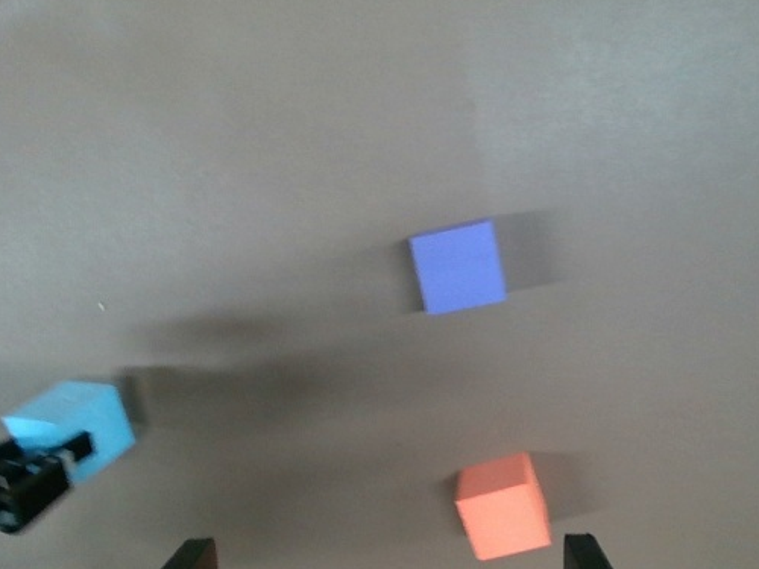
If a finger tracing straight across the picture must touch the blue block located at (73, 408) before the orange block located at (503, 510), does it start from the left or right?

Left.

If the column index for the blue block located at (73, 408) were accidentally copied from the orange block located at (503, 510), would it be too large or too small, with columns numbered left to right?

Too large.

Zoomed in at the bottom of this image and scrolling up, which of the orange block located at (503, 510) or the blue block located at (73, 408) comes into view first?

The orange block.

